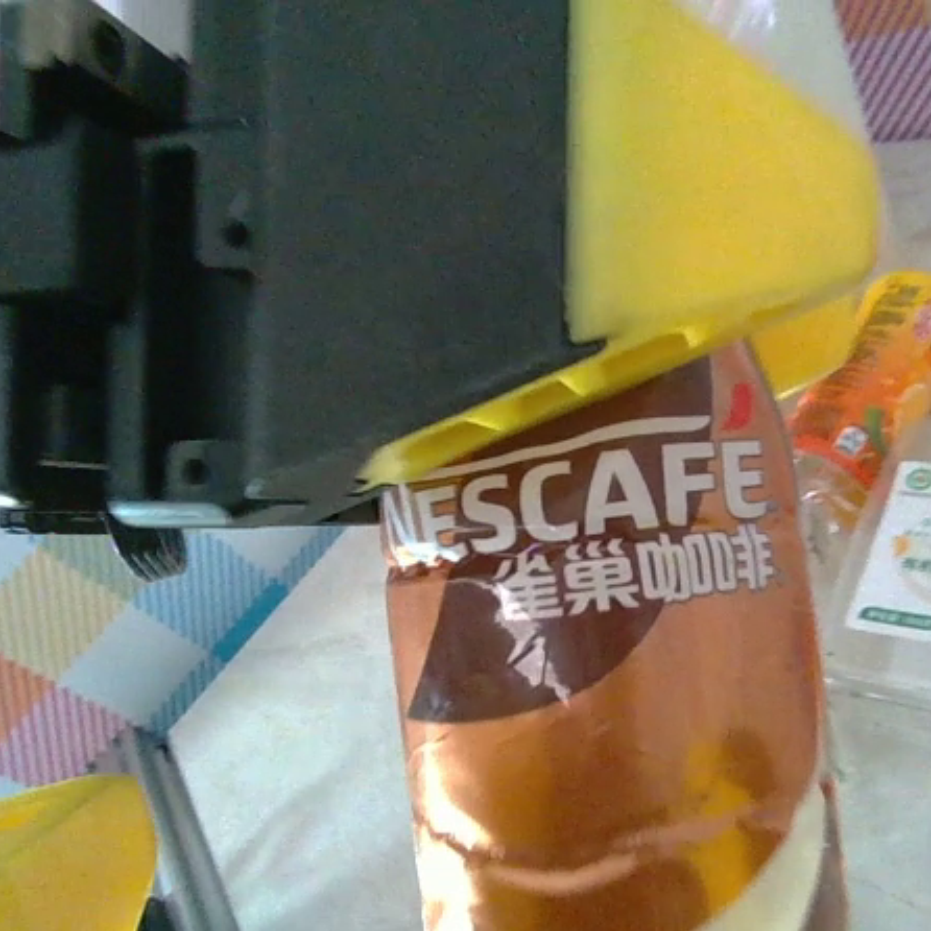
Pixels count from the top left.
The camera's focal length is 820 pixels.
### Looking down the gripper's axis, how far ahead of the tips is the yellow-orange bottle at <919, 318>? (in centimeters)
34.0 cm.

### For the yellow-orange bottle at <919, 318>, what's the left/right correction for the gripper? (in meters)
Right 0.184 m.

